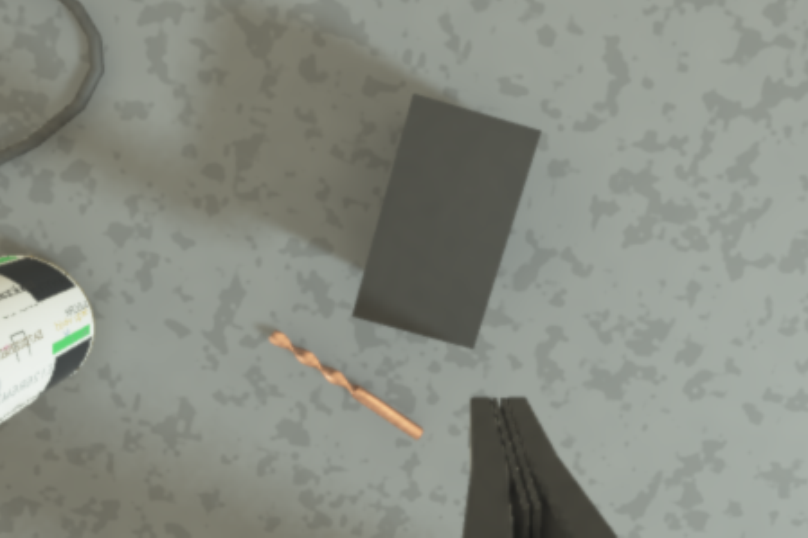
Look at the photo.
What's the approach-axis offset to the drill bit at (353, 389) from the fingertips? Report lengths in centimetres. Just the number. 6.0
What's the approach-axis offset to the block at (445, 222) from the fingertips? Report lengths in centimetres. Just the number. 1.5
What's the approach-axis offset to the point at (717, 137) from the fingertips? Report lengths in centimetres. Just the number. 6.4
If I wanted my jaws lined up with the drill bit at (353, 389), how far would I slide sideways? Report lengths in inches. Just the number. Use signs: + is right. -1.9
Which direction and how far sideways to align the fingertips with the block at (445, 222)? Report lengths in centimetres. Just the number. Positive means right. -1.4
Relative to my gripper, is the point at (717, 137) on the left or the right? right
